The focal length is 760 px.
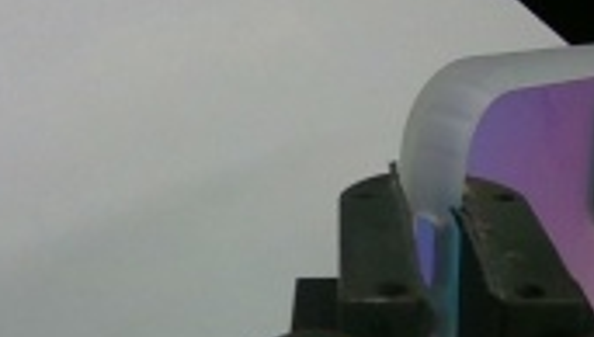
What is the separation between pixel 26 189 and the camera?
277 millimetres

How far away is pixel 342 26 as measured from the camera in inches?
16.62

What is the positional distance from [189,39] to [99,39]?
0.141ft

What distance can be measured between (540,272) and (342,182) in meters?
0.256

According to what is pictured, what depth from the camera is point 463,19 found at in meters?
0.482

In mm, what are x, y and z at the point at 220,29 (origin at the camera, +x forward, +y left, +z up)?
(381, 37, 69)

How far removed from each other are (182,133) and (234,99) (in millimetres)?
37

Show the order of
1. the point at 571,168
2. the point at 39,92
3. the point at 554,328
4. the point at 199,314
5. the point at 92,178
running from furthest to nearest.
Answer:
the point at 39,92 > the point at 92,178 > the point at 199,314 > the point at 571,168 > the point at 554,328

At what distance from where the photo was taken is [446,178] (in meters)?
0.114

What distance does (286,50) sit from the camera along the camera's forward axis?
389 millimetres

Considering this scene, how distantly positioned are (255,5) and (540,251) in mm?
337

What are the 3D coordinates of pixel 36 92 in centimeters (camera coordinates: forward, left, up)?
(31.0, 10.3, 3.0)

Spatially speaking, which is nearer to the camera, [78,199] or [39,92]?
[78,199]

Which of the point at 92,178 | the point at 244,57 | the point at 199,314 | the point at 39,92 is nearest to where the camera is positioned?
the point at 199,314

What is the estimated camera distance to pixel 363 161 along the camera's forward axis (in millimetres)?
351

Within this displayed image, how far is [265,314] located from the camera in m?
0.275

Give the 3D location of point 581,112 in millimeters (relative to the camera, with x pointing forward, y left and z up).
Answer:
(170, -66, 13)

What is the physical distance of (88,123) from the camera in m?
0.308

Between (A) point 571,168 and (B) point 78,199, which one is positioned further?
(B) point 78,199

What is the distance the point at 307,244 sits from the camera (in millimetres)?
304

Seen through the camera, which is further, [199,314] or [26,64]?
[26,64]

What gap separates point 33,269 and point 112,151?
0.064m

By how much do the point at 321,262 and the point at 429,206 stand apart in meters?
0.187
